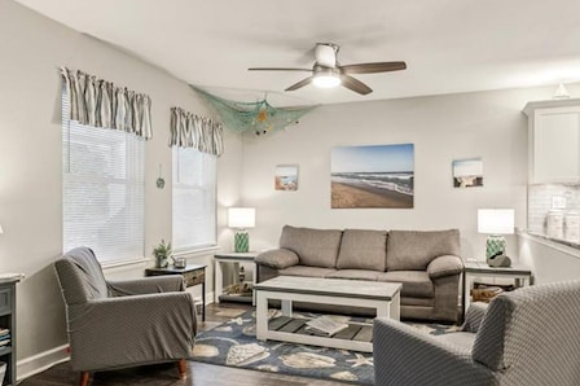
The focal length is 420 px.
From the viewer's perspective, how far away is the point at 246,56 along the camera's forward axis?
4.03 metres

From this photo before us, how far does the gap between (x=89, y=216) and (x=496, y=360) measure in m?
3.38

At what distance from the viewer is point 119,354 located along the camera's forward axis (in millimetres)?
2804

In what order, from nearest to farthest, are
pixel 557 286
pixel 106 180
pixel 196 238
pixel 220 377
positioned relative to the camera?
pixel 557 286 → pixel 220 377 → pixel 106 180 → pixel 196 238

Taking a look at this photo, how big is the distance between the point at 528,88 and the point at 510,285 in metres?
2.32

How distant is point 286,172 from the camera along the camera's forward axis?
6.08 metres

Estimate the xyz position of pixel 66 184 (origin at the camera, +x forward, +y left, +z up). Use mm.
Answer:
(3539, 1816, 64)

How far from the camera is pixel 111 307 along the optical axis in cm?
280

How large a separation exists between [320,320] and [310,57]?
249 cm

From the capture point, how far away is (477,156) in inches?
202

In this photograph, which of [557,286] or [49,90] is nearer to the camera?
[557,286]

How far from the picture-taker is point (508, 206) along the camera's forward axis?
4.96 meters

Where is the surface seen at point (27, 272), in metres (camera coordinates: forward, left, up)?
(3.14, 1.90, -0.58)

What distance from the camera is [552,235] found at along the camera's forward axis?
4.27 meters

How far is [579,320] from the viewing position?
172 centimetres

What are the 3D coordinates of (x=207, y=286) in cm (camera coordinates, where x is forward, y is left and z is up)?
(532, 103, -119)

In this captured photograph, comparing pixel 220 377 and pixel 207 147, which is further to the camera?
pixel 207 147

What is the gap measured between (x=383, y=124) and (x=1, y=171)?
4214mm

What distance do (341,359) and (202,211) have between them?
2.86 m

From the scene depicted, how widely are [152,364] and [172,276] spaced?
0.75m

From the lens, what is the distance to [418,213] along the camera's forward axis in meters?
5.38

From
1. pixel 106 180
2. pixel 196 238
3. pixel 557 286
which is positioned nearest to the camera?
pixel 557 286

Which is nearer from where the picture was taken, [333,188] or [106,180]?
[106,180]
